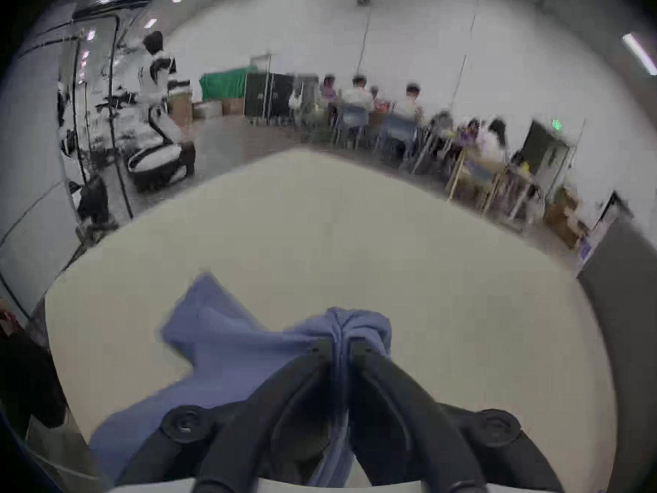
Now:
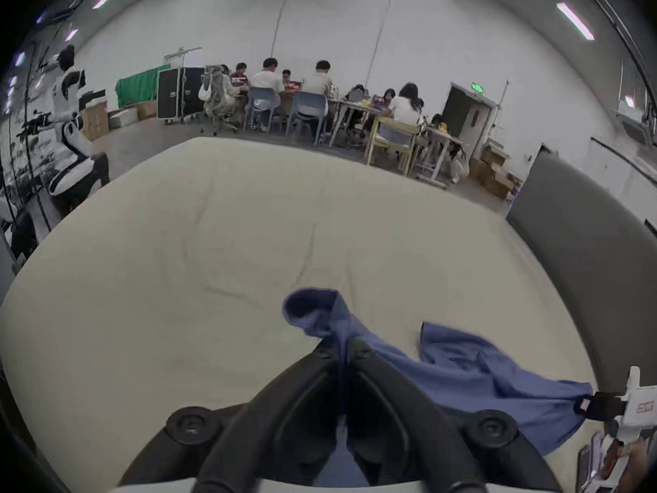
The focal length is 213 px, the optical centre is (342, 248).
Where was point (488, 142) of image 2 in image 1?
[563, 185]
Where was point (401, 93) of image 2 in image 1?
[489, 128]
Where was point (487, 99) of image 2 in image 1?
[565, 138]
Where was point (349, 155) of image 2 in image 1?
[431, 185]
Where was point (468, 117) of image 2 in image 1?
[546, 155]
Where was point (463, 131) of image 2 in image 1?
[540, 170]
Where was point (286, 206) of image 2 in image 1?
[407, 249]
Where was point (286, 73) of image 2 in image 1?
[374, 90]
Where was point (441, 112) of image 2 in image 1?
[521, 148]
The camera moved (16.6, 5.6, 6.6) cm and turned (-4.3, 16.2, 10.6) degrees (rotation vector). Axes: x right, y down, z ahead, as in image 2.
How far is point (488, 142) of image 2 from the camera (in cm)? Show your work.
Same point in image 1: (563, 185)
Lens distortion: too large to triangulate
Depth by eye ≈ 459.0 cm
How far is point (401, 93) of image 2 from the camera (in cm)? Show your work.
Same point in image 1: (489, 128)
Lens distortion: too large to triangulate
Depth by eye ≈ 208.8 cm
